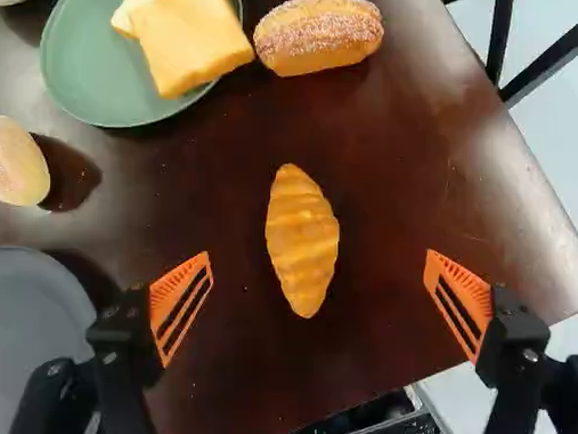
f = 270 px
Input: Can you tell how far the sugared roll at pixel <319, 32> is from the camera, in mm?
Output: 262 millimetres
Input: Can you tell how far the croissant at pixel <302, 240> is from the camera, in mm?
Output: 233 millimetres
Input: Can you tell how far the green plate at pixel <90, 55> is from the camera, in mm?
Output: 324 millimetres
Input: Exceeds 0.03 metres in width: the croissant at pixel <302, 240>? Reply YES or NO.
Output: YES
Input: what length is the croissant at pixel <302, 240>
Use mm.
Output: 133 millimetres
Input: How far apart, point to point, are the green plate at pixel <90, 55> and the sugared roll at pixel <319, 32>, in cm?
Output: 29 centimetres
